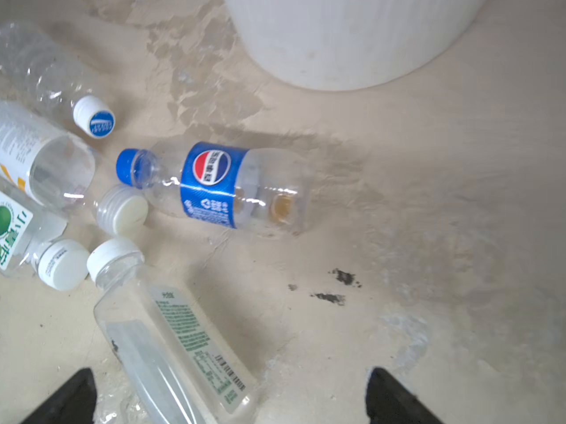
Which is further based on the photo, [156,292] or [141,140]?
[141,140]

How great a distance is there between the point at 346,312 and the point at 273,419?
8.9cm

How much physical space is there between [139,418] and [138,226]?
14.7 centimetres

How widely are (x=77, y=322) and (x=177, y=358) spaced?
14.5 centimetres

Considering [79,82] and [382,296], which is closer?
[382,296]

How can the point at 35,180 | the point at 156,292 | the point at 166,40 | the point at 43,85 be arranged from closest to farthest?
the point at 156,292
the point at 35,180
the point at 43,85
the point at 166,40

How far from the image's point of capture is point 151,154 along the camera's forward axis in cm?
21.5

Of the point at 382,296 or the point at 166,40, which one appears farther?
the point at 166,40

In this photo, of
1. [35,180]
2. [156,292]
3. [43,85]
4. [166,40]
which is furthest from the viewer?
[166,40]

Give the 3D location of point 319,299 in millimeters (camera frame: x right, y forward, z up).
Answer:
(26, 230, -62)

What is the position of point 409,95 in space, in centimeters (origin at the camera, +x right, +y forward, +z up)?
(9.8, 26.5, 8.6)

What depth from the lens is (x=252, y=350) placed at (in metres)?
0.225

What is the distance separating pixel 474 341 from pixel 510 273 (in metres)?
0.048

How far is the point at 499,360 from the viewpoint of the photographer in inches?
8.34

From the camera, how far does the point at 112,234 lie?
0.220 metres

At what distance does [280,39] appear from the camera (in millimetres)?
229

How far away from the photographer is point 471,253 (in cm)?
22.9

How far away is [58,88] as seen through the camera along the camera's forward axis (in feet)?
0.813

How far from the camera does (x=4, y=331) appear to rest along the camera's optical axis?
0.246 metres

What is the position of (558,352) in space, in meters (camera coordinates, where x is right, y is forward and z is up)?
(0.164, 0.211, -0.081)

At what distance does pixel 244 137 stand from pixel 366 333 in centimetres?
17.9

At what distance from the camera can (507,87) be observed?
10.15 inches

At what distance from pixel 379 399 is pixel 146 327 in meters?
0.143
